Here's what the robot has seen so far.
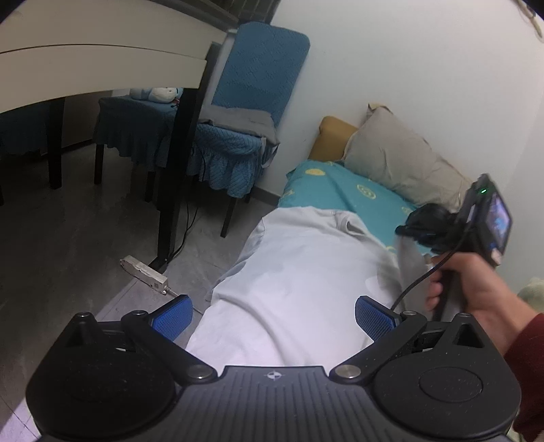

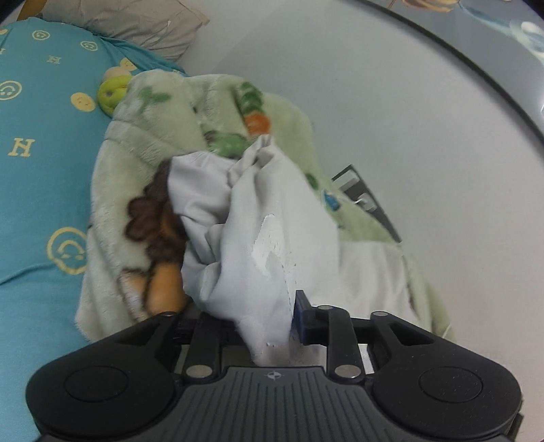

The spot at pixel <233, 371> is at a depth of 0.061 metres.
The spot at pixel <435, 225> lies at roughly 0.542 metres from the camera.
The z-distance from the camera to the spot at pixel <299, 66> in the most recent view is 0.804 metres.
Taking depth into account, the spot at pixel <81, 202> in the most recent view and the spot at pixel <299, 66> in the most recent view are 0.874 metres apart.
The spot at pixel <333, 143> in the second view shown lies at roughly 0.717 metres from the camera.
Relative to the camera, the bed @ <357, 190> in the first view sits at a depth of 0.799 metres.
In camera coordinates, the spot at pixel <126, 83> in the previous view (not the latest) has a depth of 0.300 metres.
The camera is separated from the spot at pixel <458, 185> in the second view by 0.508 metres.
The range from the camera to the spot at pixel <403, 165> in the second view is 0.595 metres.
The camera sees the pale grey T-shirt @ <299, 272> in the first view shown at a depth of 0.351 metres.
